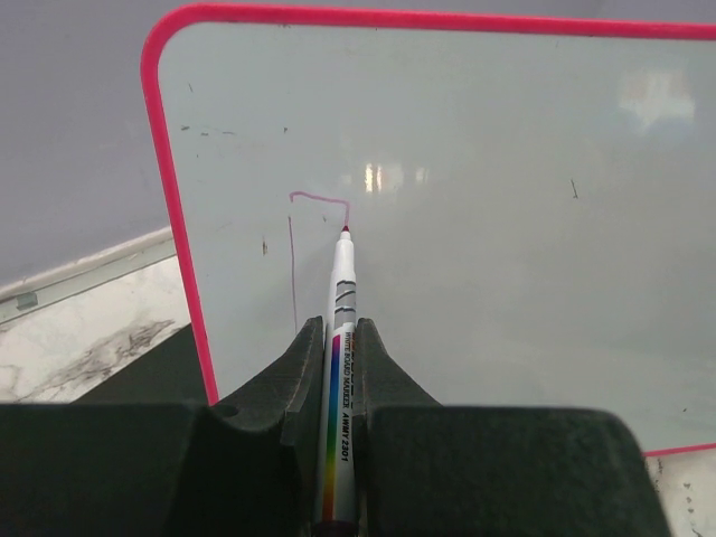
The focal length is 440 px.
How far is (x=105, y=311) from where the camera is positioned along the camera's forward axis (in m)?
0.400

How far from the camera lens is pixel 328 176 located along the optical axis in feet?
0.616

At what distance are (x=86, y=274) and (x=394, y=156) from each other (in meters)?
0.373

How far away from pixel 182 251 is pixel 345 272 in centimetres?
7.9

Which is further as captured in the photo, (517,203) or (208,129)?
(517,203)

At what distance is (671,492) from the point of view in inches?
14.00

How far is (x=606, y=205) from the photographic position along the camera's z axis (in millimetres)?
216

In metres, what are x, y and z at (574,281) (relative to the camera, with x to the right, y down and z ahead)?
(0.117, 0.004, 0.240)

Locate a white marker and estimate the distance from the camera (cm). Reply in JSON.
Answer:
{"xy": [341, 293], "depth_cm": 15.5}

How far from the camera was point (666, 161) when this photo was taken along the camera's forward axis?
0.680ft

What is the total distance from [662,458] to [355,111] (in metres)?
0.389

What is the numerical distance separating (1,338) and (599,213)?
0.466 m

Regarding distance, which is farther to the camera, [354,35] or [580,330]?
[580,330]

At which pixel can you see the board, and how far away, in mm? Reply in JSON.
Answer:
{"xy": [503, 224], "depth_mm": 214}

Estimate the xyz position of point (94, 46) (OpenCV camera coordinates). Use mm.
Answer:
(-187, -159, 303)

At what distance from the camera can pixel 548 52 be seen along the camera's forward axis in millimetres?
173

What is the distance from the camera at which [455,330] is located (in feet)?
0.816

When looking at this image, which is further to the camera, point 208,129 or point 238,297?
point 238,297

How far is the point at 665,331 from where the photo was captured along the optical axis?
0.274 meters
